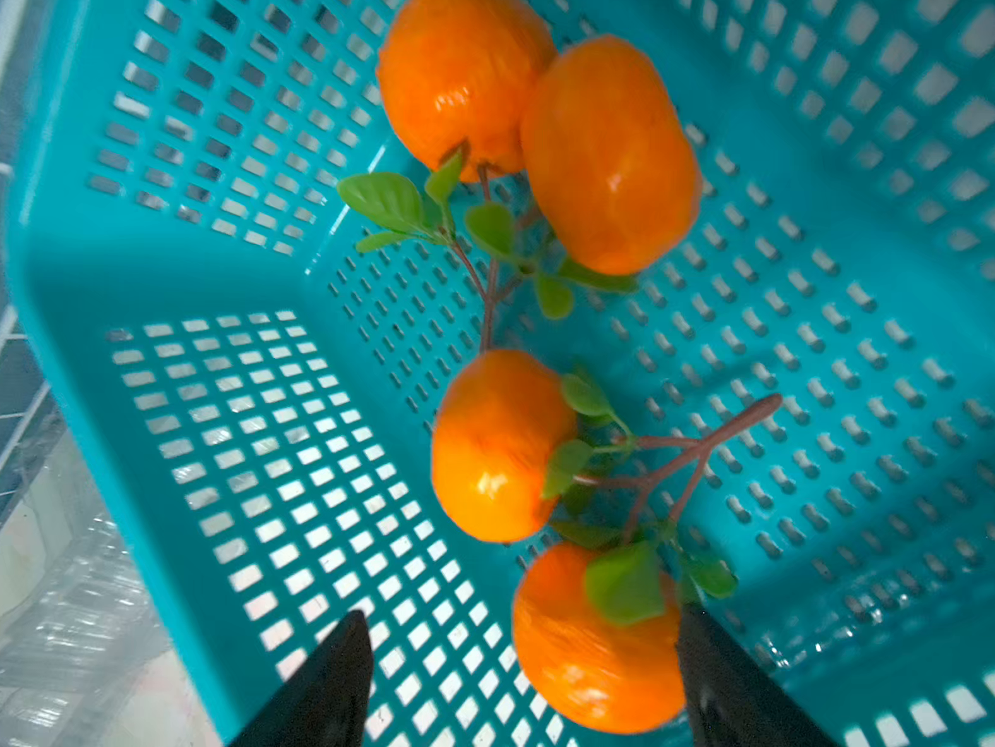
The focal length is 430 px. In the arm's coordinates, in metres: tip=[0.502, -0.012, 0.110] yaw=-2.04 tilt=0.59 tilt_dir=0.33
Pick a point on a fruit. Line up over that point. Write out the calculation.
Fruit: pixel (610, 163)
Where the gripper would land: (611, 497)
Error right in the picture ≈ 0.012 m
Error up in the picture ≈ 0.102 m
Picture right, in the arm's axes = (cos(yaw), sin(yaw)) = (cos(-2.04), sin(-2.04)) = (-0.452, -0.892)
Picture up, in the arm's axes = (-sin(yaw), cos(yaw)) = (0.892, -0.452)
Move = error right × picture right + error up × picture up = 0.012 × (-0.452, -0.892) + 0.102 × (0.892, -0.452) = (0.086, -0.057) m
Goal = tip + move = (0.502, -0.012) + (0.086, -0.057) = (0.588, -0.069) m
Length of the move = √(0.086² + (-0.057)²) = 0.103 m
Already lined up (within 0.02 m)? 0.103 ≥ 0.02, so no
